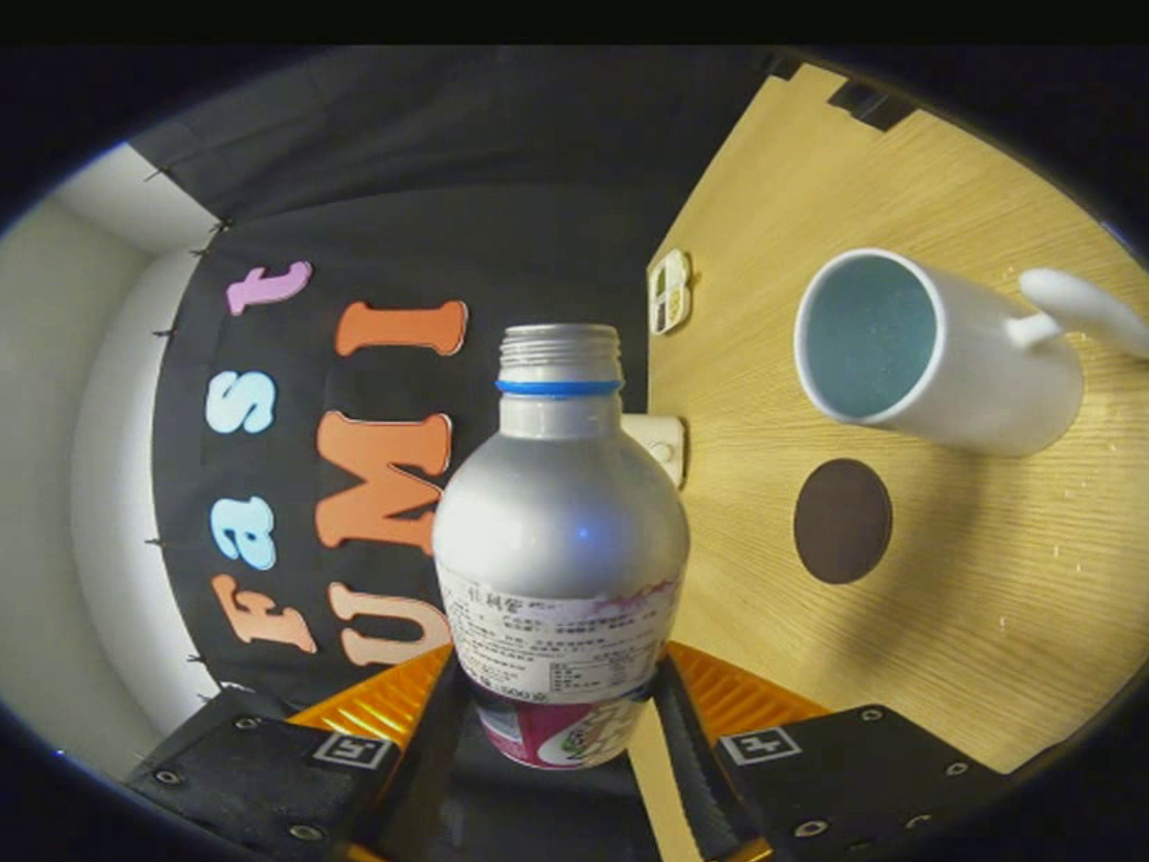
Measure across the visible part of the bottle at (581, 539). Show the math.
Real size ≈ 5.6 cm
Edges: (438, 574), (683, 515)
Apparent size = √((683 − 438)² + (574 − 515)²) = 252 px
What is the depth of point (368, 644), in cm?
85.6
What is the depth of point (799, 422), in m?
0.258
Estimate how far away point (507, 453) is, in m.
0.095
